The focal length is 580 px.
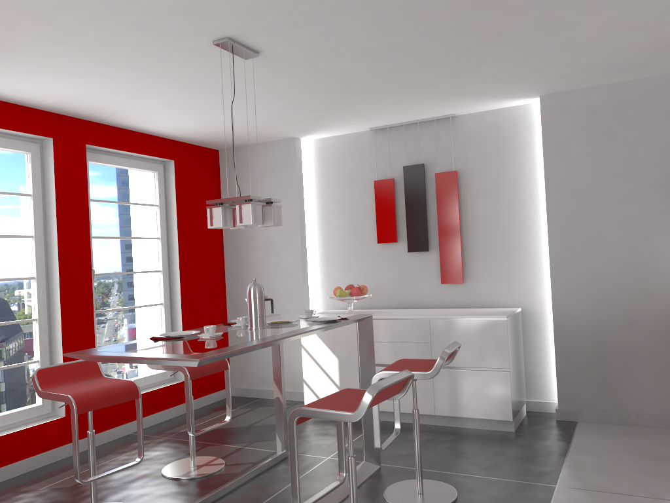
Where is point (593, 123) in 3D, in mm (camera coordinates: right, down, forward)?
(2001, -989, 4487)

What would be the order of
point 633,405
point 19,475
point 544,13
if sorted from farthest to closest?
point 633,405 → point 19,475 → point 544,13

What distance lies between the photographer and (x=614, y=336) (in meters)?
4.44

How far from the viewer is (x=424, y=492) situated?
3.32m

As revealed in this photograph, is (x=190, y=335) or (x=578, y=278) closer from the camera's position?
(x=190, y=335)

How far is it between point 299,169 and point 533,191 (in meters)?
2.23

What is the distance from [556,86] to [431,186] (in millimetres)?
1359

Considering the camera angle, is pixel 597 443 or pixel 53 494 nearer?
pixel 53 494

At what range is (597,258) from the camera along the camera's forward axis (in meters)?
4.48

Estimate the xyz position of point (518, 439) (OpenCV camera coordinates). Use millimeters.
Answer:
(1325, 1358, 4188)

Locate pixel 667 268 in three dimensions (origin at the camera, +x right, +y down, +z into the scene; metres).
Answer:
(2.45, 0.13, 4.27)

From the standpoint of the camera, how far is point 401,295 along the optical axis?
5457 millimetres

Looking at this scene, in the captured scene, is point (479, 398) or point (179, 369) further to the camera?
point (479, 398)

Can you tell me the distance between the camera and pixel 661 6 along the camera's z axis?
3.05 metres

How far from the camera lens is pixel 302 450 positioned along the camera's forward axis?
4215mm

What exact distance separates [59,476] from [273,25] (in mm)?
3244

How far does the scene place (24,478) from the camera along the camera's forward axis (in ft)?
12.9

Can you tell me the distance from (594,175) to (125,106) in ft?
11.9

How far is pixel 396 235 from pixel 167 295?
2.25 m

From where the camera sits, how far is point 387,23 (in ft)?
10.1

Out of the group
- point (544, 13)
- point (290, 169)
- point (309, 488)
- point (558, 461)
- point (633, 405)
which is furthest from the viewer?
point (290, 169)

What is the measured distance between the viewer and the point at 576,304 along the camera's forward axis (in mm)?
4561

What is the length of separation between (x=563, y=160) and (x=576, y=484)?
2449 mm
